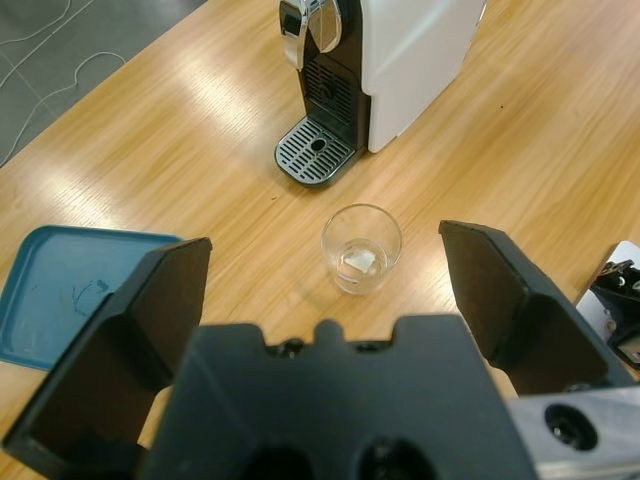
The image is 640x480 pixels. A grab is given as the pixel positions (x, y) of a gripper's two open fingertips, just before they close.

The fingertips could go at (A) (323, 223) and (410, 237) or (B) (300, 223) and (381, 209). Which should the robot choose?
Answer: A

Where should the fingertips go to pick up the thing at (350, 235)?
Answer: [[319, 233], [411, 236]]

